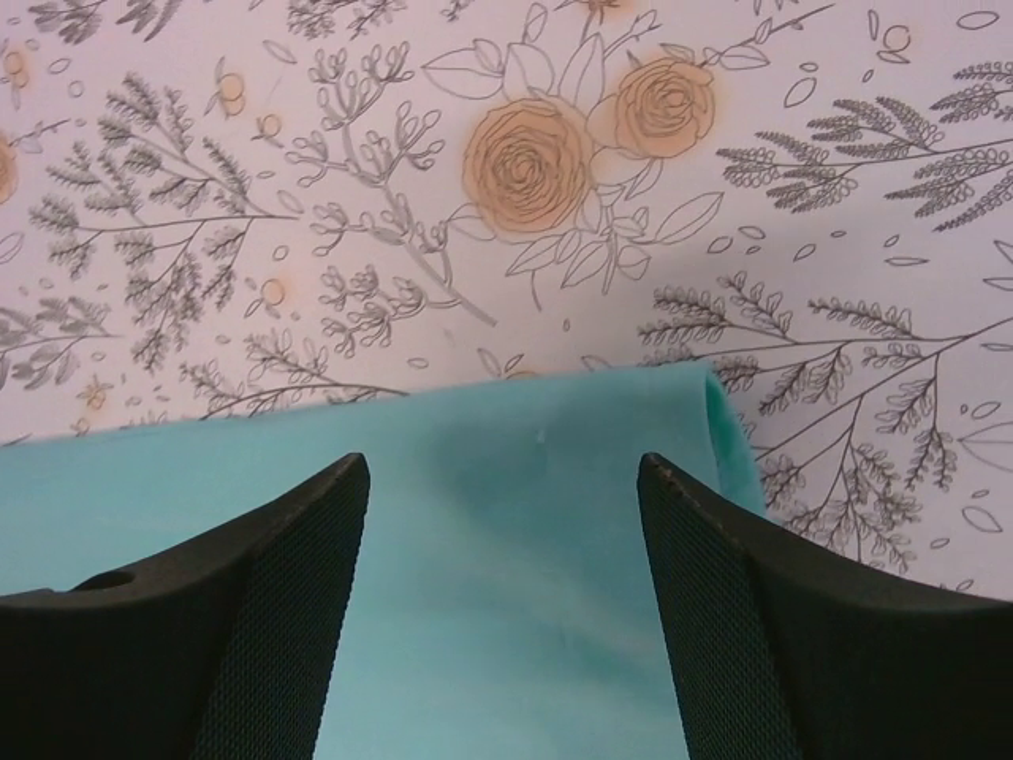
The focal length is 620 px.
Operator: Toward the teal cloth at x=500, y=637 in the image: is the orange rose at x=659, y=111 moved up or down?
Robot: Down
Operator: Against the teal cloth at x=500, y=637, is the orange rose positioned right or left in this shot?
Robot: Right
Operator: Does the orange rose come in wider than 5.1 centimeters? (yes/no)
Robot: No
